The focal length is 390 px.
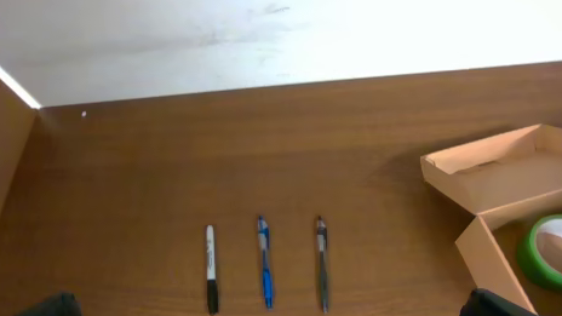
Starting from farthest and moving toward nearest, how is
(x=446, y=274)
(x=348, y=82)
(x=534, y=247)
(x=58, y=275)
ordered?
(x=348, y=82)
(x=58, y=275)
(x=446, y=274)
(x=534, y=247)

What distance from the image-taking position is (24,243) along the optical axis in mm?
649

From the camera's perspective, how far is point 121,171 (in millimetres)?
702

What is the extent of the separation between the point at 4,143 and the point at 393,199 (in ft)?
2.279

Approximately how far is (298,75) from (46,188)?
0.504 meters

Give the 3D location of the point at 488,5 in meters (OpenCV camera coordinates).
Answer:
(0.320, -0.235, 0.613)

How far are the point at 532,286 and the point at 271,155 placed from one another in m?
0.427

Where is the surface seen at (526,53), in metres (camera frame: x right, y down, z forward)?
(0.432, -0.183, 0.699)

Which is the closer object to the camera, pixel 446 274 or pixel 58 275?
pixel 446 274

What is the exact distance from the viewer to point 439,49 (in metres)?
0.687

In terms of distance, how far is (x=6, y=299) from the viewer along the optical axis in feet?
1.978

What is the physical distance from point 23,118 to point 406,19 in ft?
2.394

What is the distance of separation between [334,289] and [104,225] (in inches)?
15.37

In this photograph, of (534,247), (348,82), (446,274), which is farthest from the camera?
(348,82)

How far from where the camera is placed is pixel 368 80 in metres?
0.743

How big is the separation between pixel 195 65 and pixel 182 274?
1.197ft

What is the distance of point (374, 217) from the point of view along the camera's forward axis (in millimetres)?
603

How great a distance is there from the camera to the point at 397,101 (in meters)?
0.710

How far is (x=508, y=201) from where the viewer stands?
50.1cm

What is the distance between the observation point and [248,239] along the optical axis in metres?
0.608

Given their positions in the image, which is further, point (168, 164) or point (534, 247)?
point (168, 164)

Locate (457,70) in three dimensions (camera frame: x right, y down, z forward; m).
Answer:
(0.324, -0.160, 0.730)

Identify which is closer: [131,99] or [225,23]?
[225,23]
